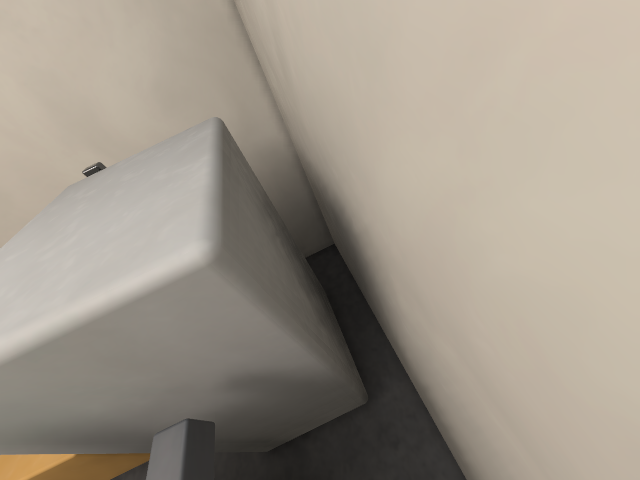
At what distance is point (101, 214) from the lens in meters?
0.354

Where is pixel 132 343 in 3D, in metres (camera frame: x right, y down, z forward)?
(-0.210, 0.116, 0.252)

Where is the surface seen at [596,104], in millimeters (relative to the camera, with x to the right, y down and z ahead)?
(77, -38, 63)

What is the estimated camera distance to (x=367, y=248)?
0.478 metres

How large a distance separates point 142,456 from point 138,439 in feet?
2.608

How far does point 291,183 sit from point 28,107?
2.825 ft

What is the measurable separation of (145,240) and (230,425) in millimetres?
518

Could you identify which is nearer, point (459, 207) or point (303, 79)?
point (459, 207)

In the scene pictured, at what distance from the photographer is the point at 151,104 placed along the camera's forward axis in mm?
762

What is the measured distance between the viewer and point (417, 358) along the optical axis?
1.694 ft

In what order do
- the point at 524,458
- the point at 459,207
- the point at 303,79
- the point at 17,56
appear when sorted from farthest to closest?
the point at 17,56, the point at 303,79, the point at 524,458, the point at 459,207

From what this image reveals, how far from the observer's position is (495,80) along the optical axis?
0.085 metres

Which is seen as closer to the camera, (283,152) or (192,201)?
(192,201)

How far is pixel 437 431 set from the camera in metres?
0.757

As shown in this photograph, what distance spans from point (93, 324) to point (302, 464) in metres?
0.945

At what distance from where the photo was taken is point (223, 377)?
1.213ft

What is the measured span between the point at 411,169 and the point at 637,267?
0.395ft

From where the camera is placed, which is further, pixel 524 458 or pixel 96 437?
pixel 96 437

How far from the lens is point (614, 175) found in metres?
0.066

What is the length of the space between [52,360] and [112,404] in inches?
5.48

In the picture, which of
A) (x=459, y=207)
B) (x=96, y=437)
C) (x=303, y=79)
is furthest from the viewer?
(x=96, y=437)

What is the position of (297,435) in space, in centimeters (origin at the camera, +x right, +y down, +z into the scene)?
(-8.3, 72.3, 83.5)

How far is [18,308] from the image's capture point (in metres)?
0.238
